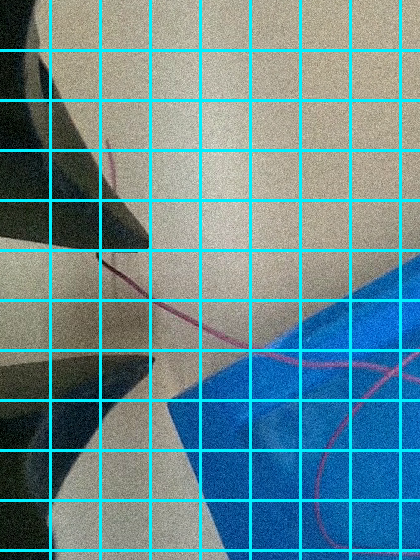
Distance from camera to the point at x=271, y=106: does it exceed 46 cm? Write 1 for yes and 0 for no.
0
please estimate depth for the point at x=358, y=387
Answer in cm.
18.4
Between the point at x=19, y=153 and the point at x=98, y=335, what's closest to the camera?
point at x=19, y=153
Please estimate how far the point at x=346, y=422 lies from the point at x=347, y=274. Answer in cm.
5.7
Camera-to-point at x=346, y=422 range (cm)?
18.1
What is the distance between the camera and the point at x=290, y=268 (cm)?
19.3
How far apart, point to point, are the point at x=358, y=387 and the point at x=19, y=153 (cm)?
15.5
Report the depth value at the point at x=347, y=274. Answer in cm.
19.3
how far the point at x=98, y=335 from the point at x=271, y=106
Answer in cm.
11.4
